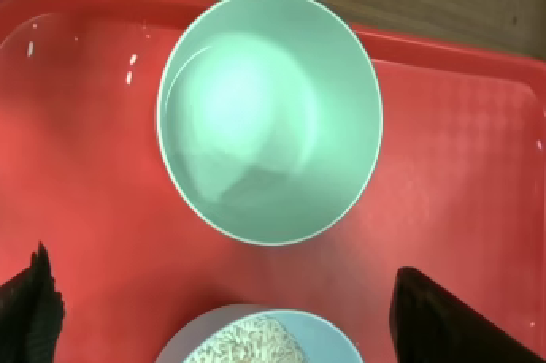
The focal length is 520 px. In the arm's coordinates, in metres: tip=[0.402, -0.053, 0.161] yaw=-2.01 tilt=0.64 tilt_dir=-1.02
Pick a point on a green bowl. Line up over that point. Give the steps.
Green bowl: pixel (269, 92)
Spot straight below the gripper: (92, 201)
Offset right in the picture: about 0.096 m
Offset up in the picture: about 0.059 m
Picture right, in the arm's axes = (cos(yaw), sin(yaw)) = (cos(-2.01), sin(-2.01)) = (-0.425, -0.905)
Picture up, in the arm's axes = (-sin(yaw), cos(yaw)) = (0.905, -0.425)
Move = offset right * picture right + offset up * picture up = 0.096 * (-0.425, -0.905) + 0.059 * (0.905, -0.425) = (0.013, -0.112) m
Target = tip + move = (0.402, -0.053) + (0.013, -0.112) = (0.415, -0.165) m
Length of the move = sqrt(0.013^2 + (-0.112)^2) = 0.113 m
Lined up already (within 0.02 m)? 0.113 >= 0.02, so no
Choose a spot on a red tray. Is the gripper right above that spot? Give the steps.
Red tray: pixel (57, 183)
Spot straight below the gripper: (92, 201)
Offset right in the picture: about -0.017 m
Offset up in the picture: about 0.010 m
Picture right, in the arm's axes = (cos(yaw), sin(yaw)) = (cos(-2.01), sin(-2.01)) = (-0.425, -0.905)
Picture up, in the arm's axes = (-sin(yaw), cos(yaw)) = (0.905, -0.425)
Move = offset right * picture right + offset up * picture up = -0.017 * (-0.425, -0.905) + 0.010 * (0.905, -0.425) = (0.016, 0.011) m
Target = tip + move = (0.402, -0.053) + (0.016, 0.011) = (0.418, -0.042) m
Length of the move = sqrt(0.016^2 + 0.011^2) = 0.019 m
Lined up (within 0.02 m)? 0.019 < 0.02, so yes
